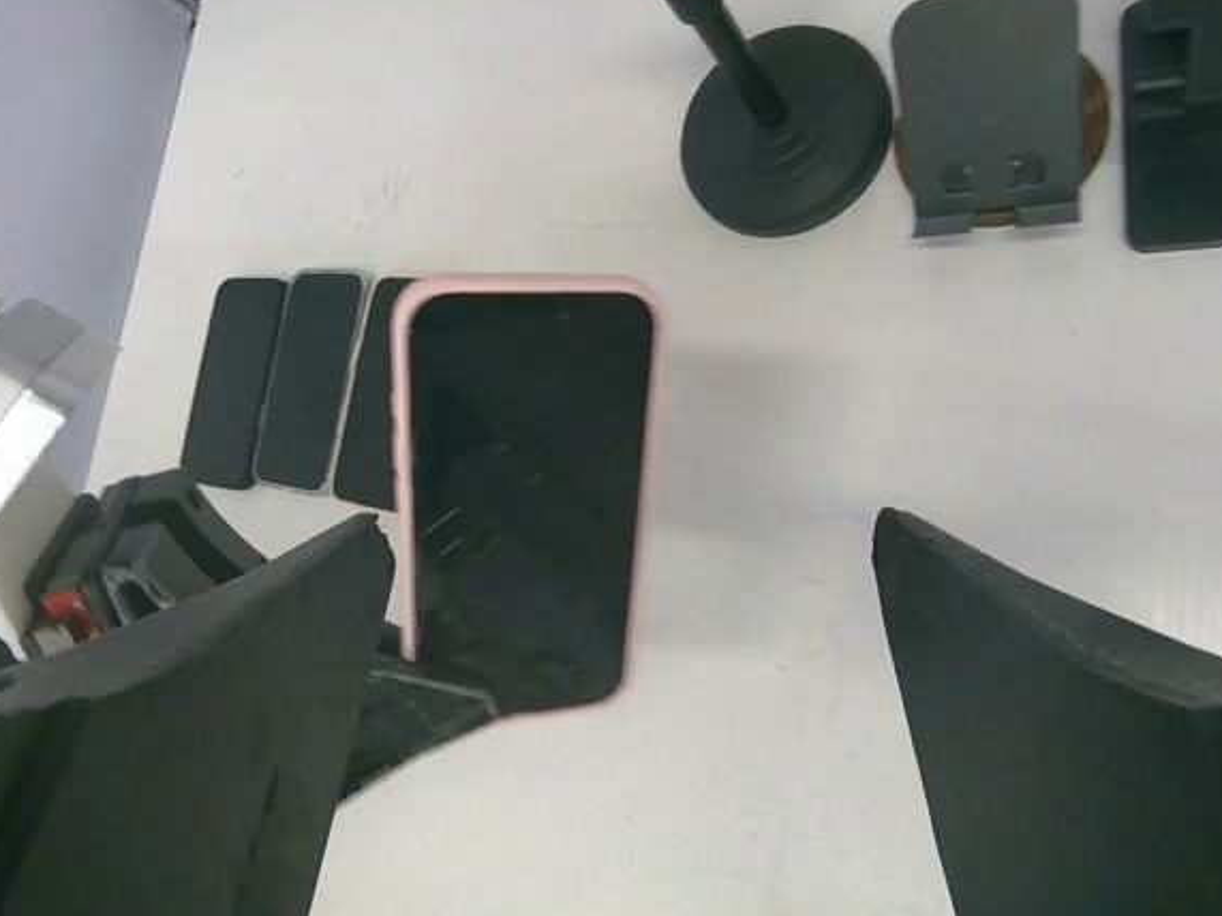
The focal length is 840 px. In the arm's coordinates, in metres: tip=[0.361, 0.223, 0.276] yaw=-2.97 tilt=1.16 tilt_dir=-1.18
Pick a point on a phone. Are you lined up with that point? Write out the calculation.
Phone: at (521, 377)
Going straight down, the gripper lands at: (894, 585)
Offset right in the image ≈ -0.062 m
Offset up in the image ≈ 0.050 m
Image right, in the arm's axes = (cos(yaw), sin(yaw)) = (cos(-2.97), sin(-2.97)) = (-0.985, -0.171)
Image up, in the arm's axes = (-sin(yaw), cos(yaw)) = (0.171, -0.985)
Move = offset right × image right + offset up × image up = -0.062 × (-0.985, -0.171) + 0.050 × (0.171, -0.985) = (0.070, -0.039) m
New position = tip + move = (0.361, 0.223) + (0.070, -0.039) = (0.431, 0.184) m
Distance to move = √(0.070² + (-0.039)²) = 0.080 m
Lined up (within 0.02 m)? 0.080 ≥ 0.02, so no
